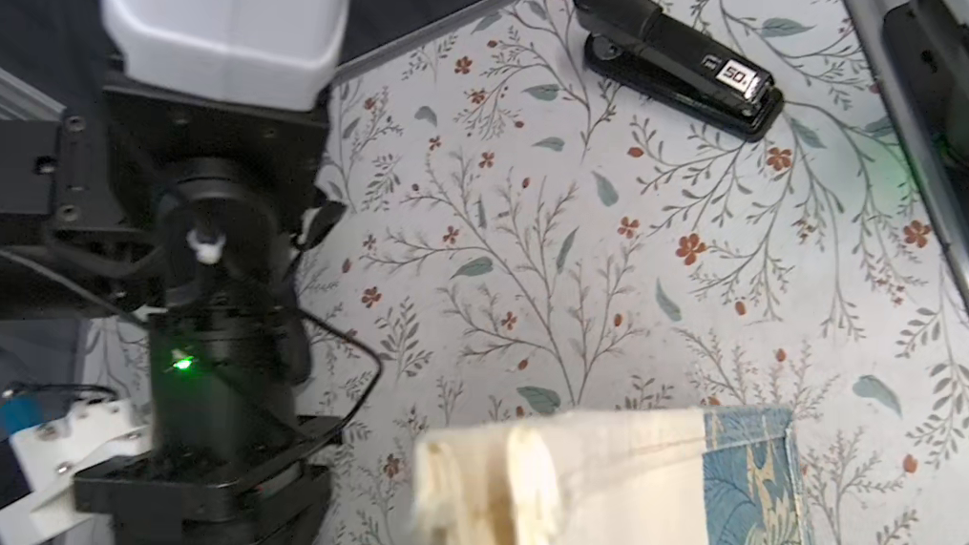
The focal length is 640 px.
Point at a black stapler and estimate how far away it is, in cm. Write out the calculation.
Position in the image: (678, 57)
Edges: (574, 8), (774, 120)
Apparent size = √((774 - 574)² + (120 - 8)²) = 229 px
Real size ≈ 15.3 cm
Distance from the camera = focal length × real size / apparent size = 640 × 15.3 / 229 = 42.8 cm
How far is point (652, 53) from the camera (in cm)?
42.5
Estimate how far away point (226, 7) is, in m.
0.153
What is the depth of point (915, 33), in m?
0.402
